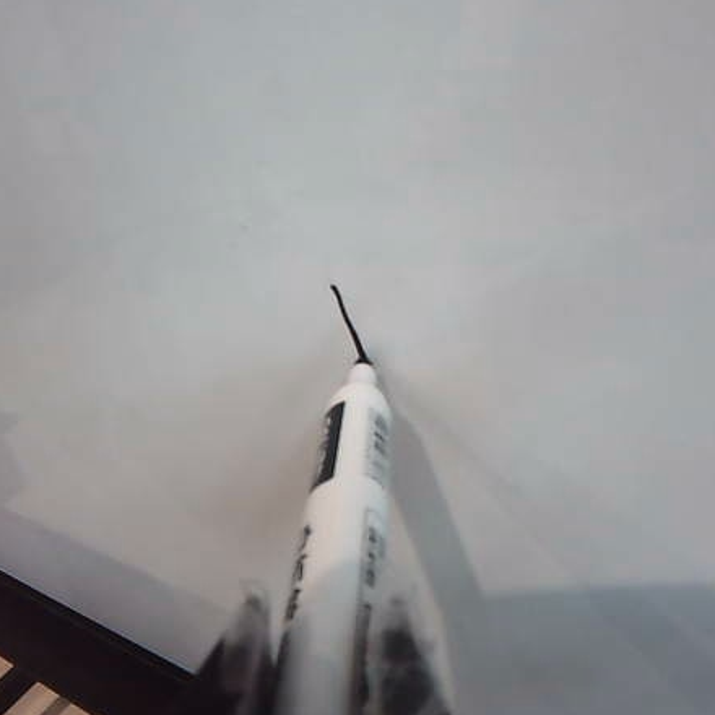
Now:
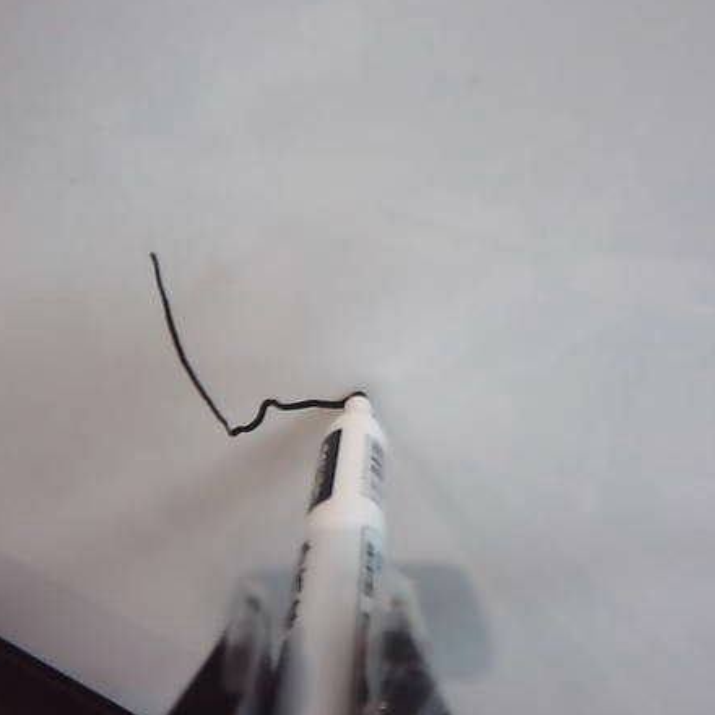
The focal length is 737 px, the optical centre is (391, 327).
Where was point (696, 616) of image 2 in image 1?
out of view
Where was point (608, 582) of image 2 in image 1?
out of view
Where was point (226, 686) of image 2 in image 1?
on the gripper
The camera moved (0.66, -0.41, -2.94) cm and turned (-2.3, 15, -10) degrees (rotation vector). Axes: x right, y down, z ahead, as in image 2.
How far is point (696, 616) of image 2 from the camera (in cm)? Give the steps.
Match in image 1: out of view, so can't triangulate
Depth by eye ≈ 18.8 cm
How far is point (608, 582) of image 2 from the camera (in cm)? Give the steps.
Match in image 1: out of view, so can't triangulate
Depth by eye ≈ 19.5 cm
